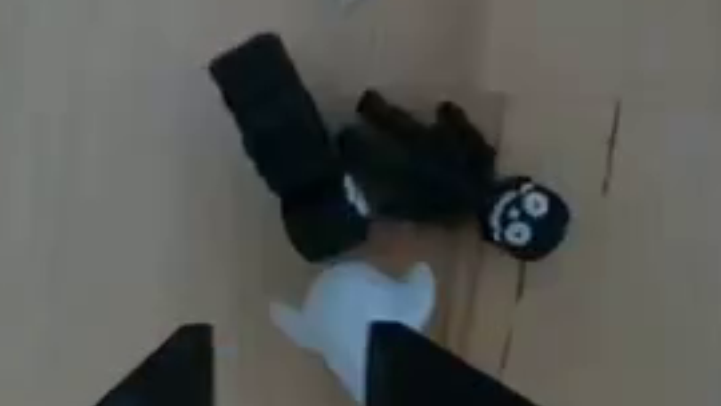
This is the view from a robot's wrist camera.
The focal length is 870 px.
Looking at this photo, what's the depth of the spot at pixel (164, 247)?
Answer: approximately 13.9 centimetres
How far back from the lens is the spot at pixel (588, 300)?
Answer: approximately 14.0 centimetres
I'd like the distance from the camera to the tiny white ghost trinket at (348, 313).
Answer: approximately 13.4 centimetres
